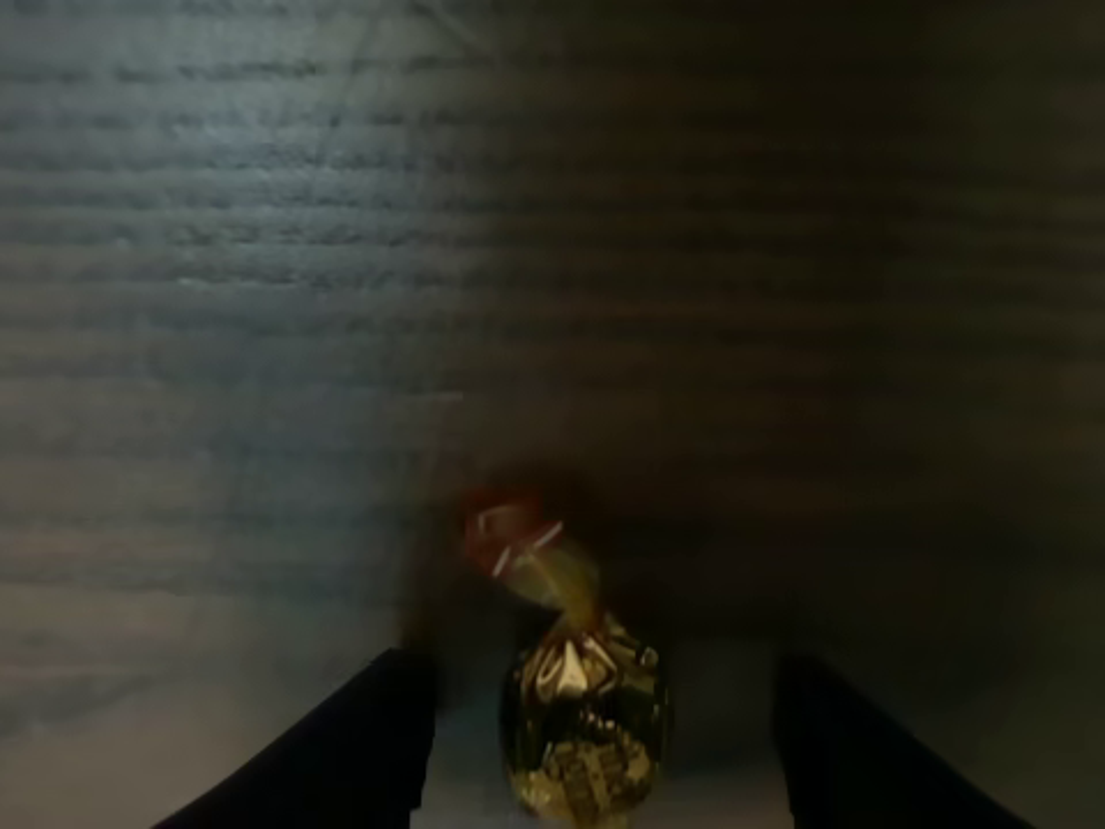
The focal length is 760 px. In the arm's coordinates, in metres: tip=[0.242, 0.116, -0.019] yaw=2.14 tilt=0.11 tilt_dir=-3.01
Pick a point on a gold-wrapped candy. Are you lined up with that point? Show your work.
Gold-wrapped candy: at (585, 705)
Going straight down, the gripper lands at: (615, 653)
Gap right in the image ≈ -0.003 m
Gap up in the image ≈ 0.006 m (measured in the arm's xy plane; from this camera angle, the point appears below the landing spot)
Image right, in the arm's axes = (cos(yaw), sin(yaw)) = (cos(2.14), sin(2.14)) = (-0.539, 0.842)
Image up, in the arm's axes = (-sin(yaw), cos(yaw)) = (-0.842, -0.539)
Move = gap right · image right + gap up · image up = -0.003 · (-0.539, 0.842) + 0.006 · (-0.842, -0.539) = (-0.003, -0.006) m
New position = tip + move = (0.242, 0.116) + (-0.003, -0.006) = (0.239, 0.110) m
Length of the move = √((-0.003)² + (-0.006)²) = 0.007 m
Lined up (within 0.02 m)? 0.007 < 0.02, so yes
